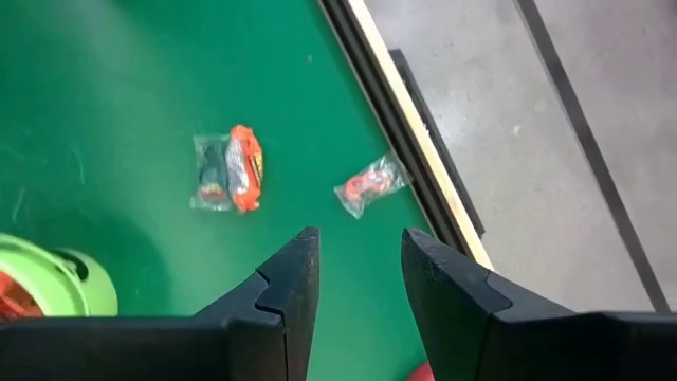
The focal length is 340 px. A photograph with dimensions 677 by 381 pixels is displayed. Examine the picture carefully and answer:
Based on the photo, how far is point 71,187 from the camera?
1.003ft

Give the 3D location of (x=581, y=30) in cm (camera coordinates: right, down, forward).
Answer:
(101.6, -65.8, 141.3)

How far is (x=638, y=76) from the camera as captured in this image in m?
1.458

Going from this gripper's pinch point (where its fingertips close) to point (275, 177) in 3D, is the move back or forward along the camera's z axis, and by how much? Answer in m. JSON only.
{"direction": "forward", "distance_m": 0.230}

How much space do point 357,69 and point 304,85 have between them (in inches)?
2.28

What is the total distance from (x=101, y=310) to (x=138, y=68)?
0.215 meters

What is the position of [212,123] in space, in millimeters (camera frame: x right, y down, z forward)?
(-120, -63, 331)

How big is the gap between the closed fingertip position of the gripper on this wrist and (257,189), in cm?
22.5

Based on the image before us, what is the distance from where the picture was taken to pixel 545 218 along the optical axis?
1.328m

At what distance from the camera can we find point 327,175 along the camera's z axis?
1.145 ft

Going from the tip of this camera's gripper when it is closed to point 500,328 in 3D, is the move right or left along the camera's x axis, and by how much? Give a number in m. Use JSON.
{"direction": "right", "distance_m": 0.016}

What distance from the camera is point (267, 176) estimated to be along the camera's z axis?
33.8cm

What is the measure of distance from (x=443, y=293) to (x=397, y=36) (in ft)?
4.312

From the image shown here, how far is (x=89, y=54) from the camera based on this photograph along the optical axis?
314 mm

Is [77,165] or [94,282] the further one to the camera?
[77,165]

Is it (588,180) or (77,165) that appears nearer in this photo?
(77,165)

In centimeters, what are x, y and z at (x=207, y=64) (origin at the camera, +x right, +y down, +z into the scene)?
(-12.5, -12.1, 33.3)

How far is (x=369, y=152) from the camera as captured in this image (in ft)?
1.174

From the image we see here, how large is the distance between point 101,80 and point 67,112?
4.1 cm

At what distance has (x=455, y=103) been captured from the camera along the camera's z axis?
50.13 inches

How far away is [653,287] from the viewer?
1429 mm

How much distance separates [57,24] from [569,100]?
162.7cm

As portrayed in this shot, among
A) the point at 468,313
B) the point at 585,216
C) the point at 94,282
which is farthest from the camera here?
the point at 585,216

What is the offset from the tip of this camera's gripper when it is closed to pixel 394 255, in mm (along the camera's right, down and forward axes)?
(49, 51, 248)

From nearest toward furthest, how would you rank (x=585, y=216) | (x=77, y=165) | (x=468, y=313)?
(x=468, y=313) → (x=77, y=165) → (x=585, y=216)

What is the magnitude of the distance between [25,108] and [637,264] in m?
1.931

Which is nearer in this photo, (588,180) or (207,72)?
(207,72)
